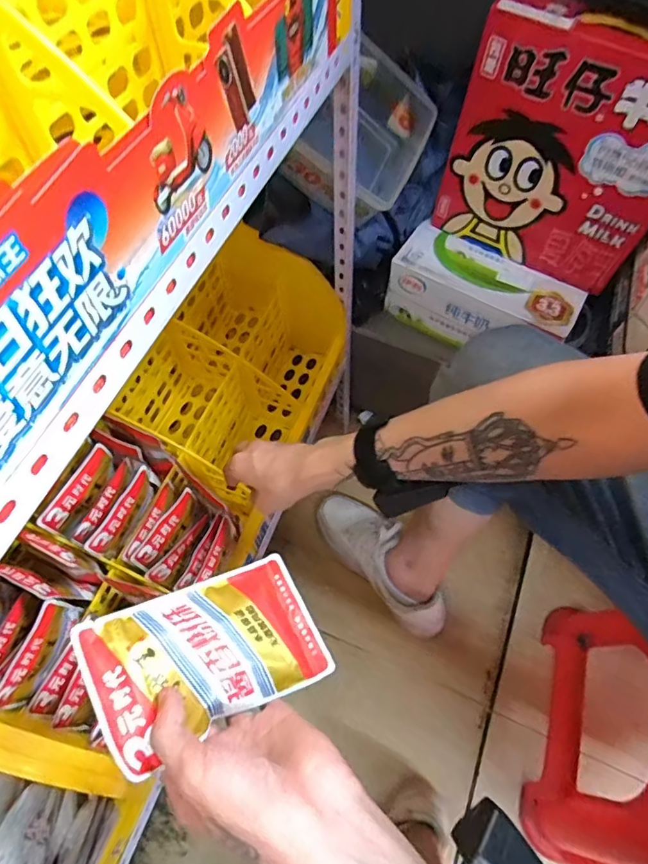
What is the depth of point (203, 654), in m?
0.333
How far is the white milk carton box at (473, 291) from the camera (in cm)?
76.9
